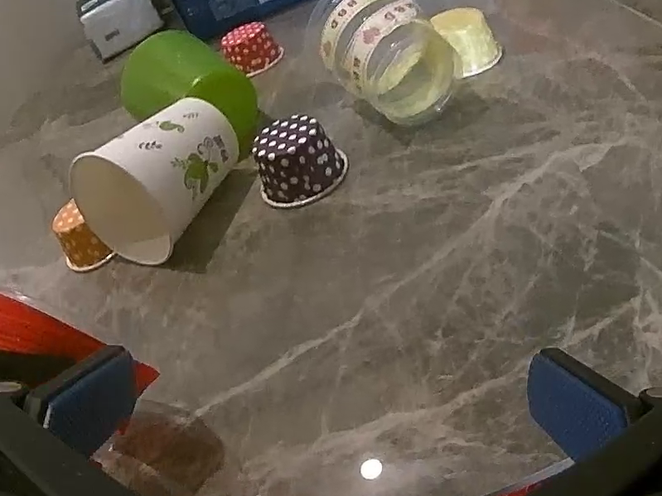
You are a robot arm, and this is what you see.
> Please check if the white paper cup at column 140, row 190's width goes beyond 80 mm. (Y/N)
N
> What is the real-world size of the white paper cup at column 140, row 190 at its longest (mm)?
about 95 mm
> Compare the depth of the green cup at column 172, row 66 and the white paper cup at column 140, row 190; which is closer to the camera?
the white paper cup
